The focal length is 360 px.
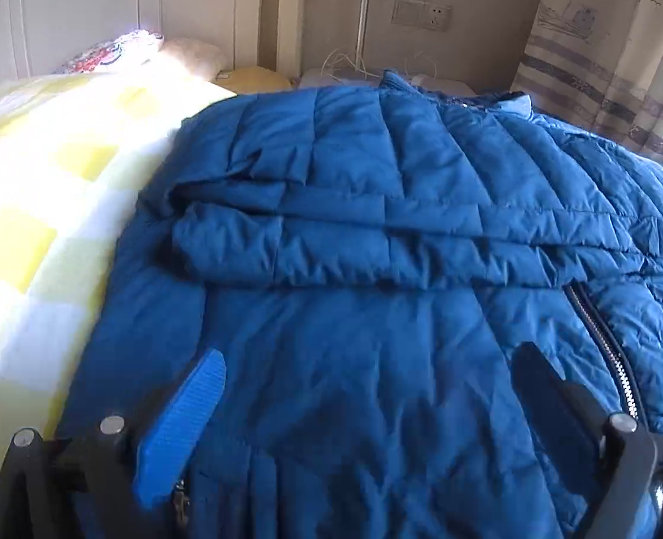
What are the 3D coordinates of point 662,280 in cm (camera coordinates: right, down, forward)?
(23.5, 1.3, 18.1)

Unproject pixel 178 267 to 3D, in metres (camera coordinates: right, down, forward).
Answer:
(-0.080, 0.000, 0.178)

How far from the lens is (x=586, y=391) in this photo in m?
0.08

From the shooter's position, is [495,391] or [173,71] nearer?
[495,391]

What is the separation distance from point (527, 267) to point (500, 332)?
0.05 metres

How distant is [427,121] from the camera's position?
24.6cm

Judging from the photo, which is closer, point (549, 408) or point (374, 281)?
point (549, 408)

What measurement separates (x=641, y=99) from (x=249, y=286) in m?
0.81

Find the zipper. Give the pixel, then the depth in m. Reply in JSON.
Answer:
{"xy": [601, 332], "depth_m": 0.158}

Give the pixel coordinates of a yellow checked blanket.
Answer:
(15, 238)

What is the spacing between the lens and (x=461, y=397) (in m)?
0.13

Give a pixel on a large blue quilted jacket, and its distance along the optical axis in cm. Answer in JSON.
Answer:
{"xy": [400, 190], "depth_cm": 19.0}

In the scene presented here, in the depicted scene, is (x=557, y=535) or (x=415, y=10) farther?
(x=415, y=10)

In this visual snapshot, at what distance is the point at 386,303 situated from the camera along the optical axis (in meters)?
0.17

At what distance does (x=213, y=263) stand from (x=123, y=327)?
0.06 meters

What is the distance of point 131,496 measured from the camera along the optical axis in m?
0.05

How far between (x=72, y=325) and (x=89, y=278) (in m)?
0.04

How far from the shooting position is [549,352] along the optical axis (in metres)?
0.15

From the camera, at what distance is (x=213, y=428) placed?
0.13m

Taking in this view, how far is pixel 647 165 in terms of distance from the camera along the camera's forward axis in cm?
24.2
